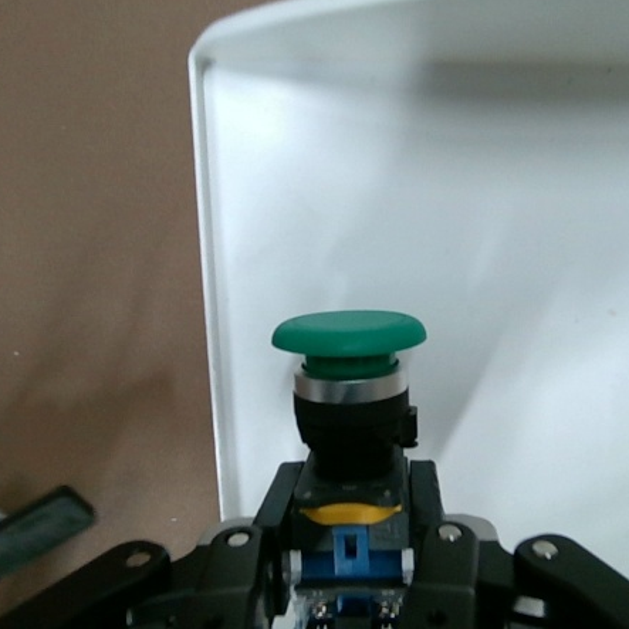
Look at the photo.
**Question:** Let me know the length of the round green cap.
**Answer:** Approximately 32 millimetres

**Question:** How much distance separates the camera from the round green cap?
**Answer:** Approximately 121 millimetres

